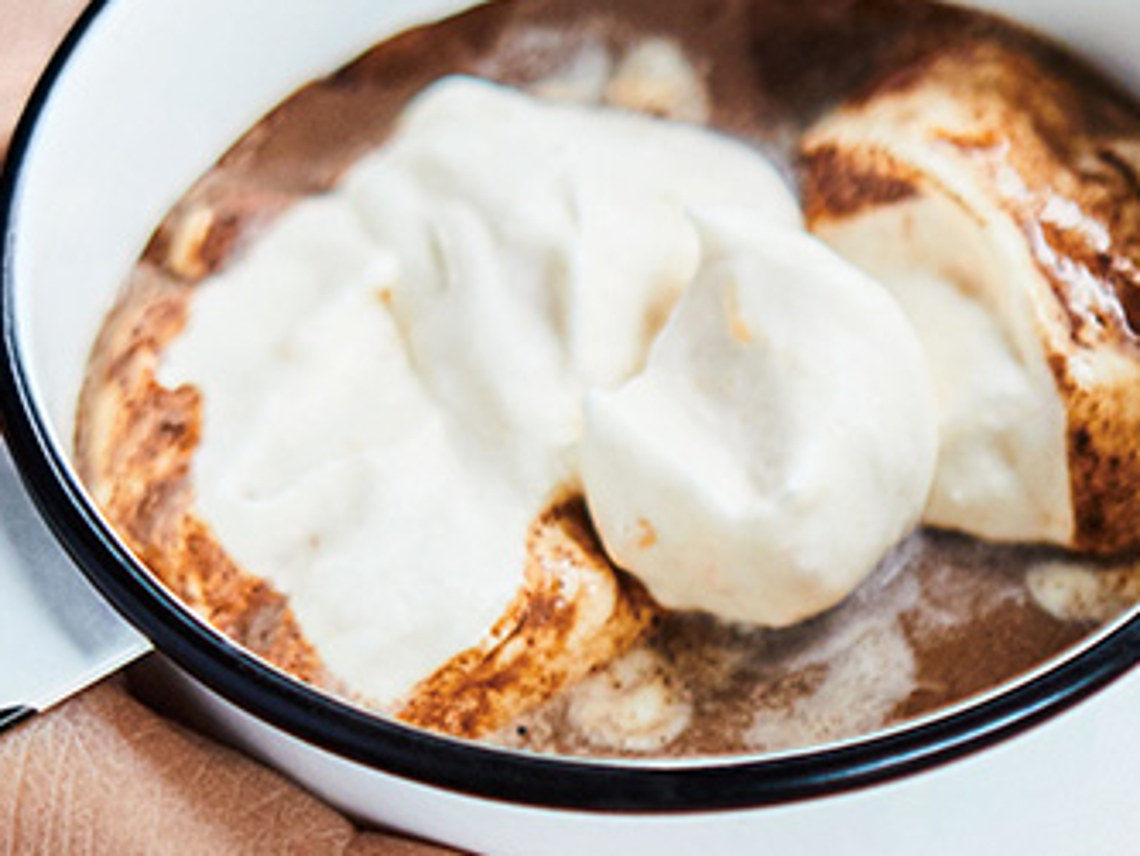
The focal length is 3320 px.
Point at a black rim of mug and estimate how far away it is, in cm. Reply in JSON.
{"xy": [751, 772], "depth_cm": 18.7}
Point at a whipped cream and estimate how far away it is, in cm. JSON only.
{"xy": [450, 361], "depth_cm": 22.9}
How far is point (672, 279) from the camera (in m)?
0.234
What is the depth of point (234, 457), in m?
0.227
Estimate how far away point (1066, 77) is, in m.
0.249
